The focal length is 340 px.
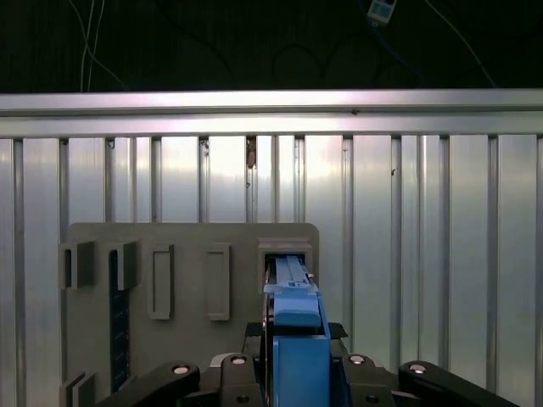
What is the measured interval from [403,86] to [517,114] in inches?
36.35

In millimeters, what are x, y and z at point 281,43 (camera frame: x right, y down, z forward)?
(37, -548, 1111)

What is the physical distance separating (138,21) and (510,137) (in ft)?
3.988

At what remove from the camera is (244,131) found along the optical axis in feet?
0.918

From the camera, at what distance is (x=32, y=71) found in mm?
1145

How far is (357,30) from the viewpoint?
3.611 feet

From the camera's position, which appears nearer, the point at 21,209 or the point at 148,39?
the point at 21,209

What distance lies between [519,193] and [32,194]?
0.410m

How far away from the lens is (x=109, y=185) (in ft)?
0.933

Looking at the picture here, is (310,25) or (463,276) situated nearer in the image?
(463,276)

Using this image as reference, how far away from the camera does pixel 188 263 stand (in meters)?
0.272

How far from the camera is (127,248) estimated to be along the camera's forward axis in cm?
25.8

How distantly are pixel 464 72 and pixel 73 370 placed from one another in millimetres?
1289

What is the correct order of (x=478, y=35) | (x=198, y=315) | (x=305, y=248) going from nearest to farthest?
(x=305, y=248) → (x=198, y=315) → (x=478, y=35)

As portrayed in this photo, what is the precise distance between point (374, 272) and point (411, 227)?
0.048m

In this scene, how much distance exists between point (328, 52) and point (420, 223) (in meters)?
0.984

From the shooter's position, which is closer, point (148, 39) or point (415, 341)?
point (415, 341)

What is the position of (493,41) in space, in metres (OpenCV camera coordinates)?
(0.734, -0.550, 1.092)

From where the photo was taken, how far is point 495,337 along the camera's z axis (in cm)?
27.8

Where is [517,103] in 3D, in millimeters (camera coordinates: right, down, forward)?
(201, -85, 271)

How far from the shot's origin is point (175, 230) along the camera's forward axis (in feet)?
0.896

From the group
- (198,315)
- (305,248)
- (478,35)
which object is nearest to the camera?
(305,248)

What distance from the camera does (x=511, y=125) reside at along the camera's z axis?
0.274 meters
